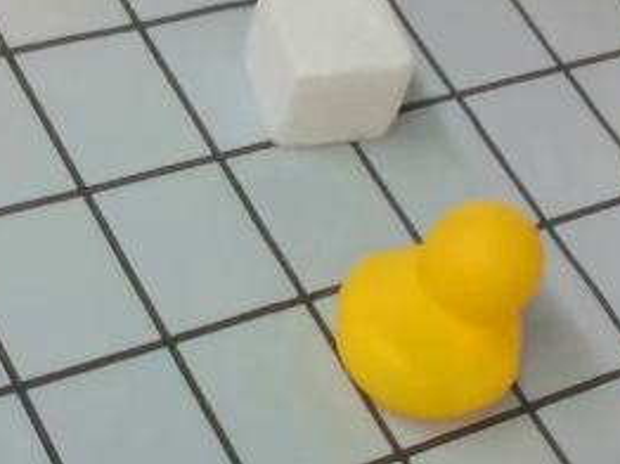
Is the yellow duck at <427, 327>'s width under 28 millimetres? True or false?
false
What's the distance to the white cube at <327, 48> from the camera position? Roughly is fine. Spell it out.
three hundred ninety-four millimetres
